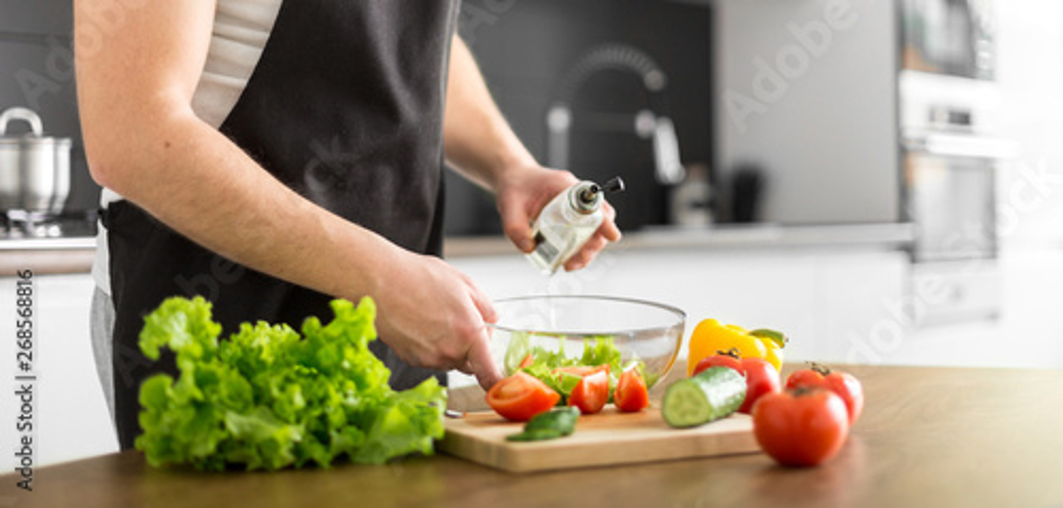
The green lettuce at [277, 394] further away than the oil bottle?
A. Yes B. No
B.
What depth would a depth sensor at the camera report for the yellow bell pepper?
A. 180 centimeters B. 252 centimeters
A.
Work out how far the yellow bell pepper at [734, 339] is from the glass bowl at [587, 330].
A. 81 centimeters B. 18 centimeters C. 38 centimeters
B.
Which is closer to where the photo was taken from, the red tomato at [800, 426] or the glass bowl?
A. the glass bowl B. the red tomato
B.
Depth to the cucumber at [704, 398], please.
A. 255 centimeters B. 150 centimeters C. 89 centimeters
B.
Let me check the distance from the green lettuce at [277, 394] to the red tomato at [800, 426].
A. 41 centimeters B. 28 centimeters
A.
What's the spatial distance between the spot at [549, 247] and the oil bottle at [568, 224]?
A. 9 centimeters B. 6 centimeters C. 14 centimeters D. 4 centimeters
D.
